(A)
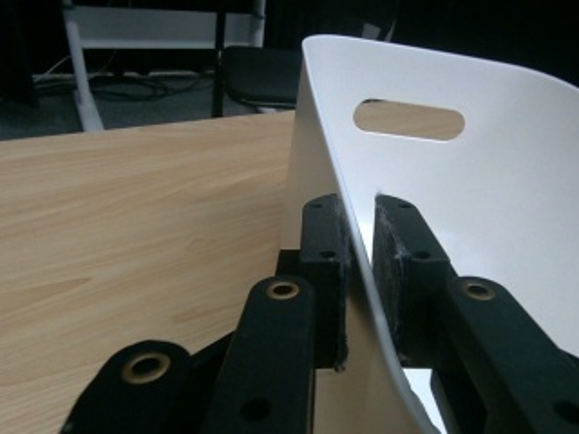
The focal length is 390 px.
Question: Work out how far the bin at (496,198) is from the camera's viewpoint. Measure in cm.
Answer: 29.1

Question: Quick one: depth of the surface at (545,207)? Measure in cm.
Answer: 26.0

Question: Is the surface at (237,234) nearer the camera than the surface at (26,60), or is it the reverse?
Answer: surface at (237,234)

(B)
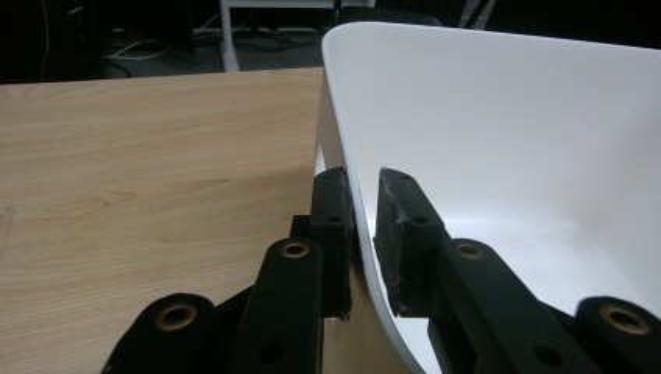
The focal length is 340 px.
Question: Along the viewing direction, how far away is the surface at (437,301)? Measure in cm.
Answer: 7.6

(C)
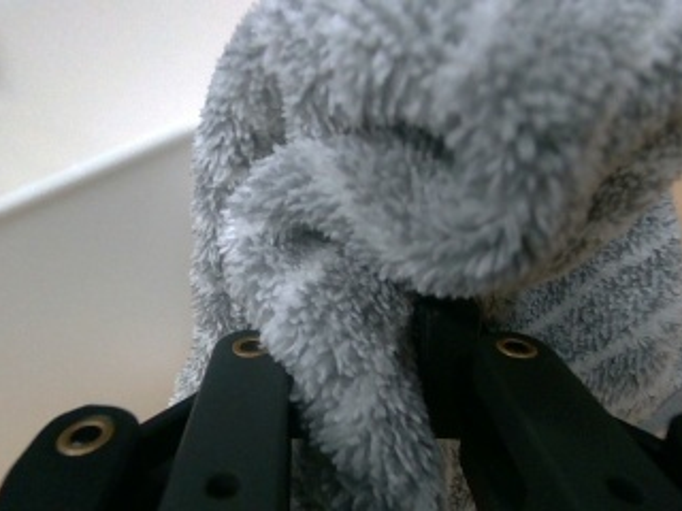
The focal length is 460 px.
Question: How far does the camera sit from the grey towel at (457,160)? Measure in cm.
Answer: 6.8

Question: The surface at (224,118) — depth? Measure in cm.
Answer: 8.1

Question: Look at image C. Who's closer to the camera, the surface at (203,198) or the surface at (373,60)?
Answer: surface at (373,60)

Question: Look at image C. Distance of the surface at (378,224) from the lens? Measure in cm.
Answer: 7.3

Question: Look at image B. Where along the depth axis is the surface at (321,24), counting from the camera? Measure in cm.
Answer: 213.4

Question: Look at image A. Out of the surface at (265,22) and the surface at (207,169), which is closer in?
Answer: surface at (207,169)

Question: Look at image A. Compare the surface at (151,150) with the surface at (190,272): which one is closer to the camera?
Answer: surface at (190,272)

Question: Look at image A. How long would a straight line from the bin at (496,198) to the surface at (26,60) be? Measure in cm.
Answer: 150.5

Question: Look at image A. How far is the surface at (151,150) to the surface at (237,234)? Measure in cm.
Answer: 14.4

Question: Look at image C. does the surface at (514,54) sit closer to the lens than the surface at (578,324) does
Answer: Yes.

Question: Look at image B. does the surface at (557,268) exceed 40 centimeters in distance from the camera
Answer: No.

